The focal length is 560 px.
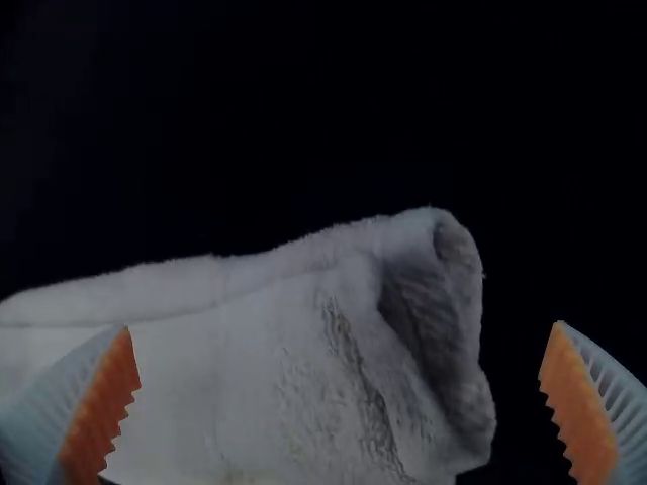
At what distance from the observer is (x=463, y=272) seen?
156mm

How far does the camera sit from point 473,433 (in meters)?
0.157

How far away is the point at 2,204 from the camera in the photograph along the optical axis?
359 millimetres

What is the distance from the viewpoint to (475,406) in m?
0.156

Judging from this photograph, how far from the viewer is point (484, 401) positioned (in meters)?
0.156

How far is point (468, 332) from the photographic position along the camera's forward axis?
0.155 meters
